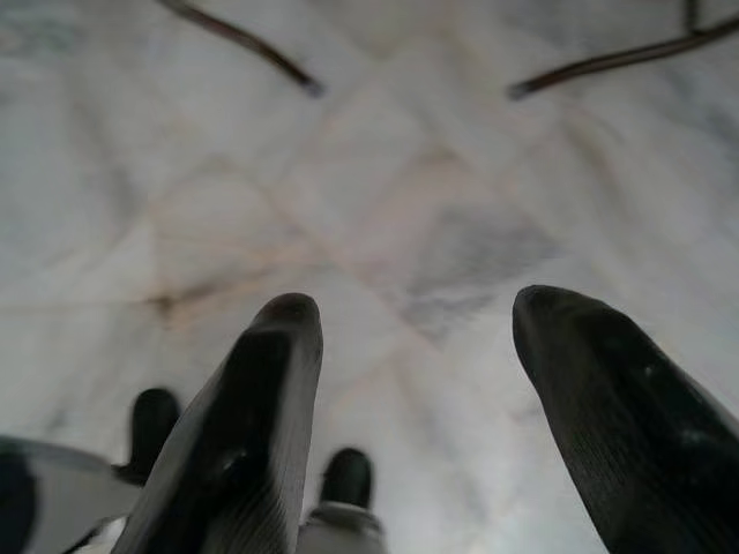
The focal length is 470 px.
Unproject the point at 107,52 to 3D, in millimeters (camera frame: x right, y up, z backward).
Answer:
(-475, 410, -843)

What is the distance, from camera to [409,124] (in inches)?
32.13

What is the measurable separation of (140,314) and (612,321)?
28.57 inches

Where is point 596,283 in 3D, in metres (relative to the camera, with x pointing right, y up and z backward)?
(0.358, -0.009, -0.736)

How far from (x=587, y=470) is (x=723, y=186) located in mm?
951

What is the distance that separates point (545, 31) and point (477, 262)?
47.9cm

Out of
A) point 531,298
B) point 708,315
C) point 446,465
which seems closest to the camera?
point 531,298

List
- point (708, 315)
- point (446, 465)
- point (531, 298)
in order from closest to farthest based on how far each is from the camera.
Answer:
1. point (531, 298)
2. point (446, 465)
3. point (708, 315)

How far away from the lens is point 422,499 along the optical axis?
2.047ft

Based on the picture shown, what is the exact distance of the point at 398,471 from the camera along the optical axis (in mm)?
632

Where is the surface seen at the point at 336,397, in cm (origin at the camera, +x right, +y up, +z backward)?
(-4.6, -16.8, -65.6)

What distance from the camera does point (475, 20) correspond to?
85.7 cm

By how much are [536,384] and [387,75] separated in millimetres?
835

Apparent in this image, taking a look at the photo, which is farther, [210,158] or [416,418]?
[210,158]

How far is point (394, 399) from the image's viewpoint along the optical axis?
2.154ft

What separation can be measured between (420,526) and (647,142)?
0.732 metres

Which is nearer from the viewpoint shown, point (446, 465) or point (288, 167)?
point (446, 465)

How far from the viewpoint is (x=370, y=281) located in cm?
70.3

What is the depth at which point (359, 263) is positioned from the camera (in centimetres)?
71.2

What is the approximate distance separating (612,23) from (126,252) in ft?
3.103

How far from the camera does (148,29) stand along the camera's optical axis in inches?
33.46

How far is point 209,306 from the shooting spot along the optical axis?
2.257 ft

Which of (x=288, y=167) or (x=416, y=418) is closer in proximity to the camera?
(x=416, y=418)
